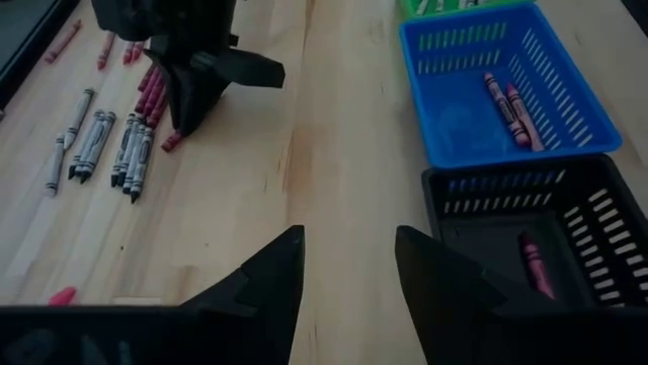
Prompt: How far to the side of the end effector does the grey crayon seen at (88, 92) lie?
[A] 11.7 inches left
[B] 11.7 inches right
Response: [A] 11.7 inches left

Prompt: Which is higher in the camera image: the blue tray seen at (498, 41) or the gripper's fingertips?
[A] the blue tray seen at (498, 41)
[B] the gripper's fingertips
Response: [A] the blue tray seen at (498, 41)

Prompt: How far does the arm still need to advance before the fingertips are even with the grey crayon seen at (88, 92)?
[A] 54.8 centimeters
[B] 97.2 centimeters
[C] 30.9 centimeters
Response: [C] 30.9 centimeters

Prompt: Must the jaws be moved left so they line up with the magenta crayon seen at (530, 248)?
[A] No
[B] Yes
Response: [A] No

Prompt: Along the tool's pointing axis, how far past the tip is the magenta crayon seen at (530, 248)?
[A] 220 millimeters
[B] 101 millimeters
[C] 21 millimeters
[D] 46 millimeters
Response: [B] 101 millimeters

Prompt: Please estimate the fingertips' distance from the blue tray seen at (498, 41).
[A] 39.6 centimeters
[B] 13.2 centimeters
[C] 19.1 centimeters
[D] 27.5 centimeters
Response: [D] 27.5 centimeters

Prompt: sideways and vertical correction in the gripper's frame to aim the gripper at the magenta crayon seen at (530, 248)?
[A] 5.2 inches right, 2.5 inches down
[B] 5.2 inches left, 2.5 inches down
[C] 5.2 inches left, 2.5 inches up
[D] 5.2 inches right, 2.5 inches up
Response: [A] 5.2 inches right, 2.5 inches down

